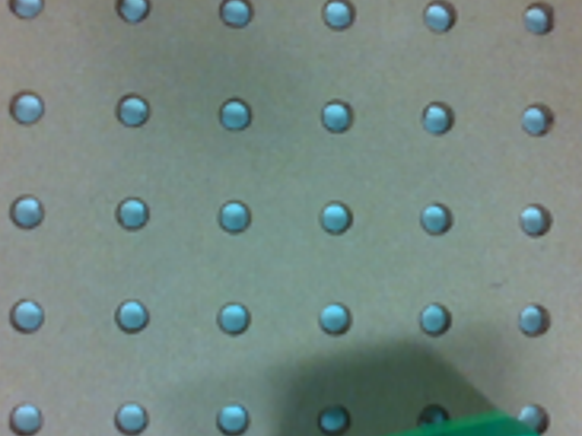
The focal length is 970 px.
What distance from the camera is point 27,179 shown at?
23.8 centimetres

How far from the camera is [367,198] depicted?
244 millimetres

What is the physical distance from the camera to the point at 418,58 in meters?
0.25

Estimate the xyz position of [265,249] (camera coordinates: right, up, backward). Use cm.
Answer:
(-0.6, -0.8, -24.2)

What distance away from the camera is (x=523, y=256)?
0.809ft

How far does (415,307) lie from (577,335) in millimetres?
42

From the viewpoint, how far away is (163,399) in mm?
239

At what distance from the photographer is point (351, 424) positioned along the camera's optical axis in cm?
24.3

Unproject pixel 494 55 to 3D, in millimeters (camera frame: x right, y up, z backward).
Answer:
(51, 41, -247)

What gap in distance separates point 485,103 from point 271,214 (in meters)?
0.06

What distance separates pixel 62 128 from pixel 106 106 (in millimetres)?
12

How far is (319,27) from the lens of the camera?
0.800 feet

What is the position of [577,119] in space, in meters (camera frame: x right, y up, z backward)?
(0.072, 0.025, -0.249)

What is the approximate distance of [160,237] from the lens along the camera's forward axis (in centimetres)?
24.0

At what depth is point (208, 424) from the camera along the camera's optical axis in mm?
240

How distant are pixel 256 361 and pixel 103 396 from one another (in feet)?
0.13

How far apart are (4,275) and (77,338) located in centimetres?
2.3

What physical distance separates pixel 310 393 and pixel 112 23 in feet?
0.34
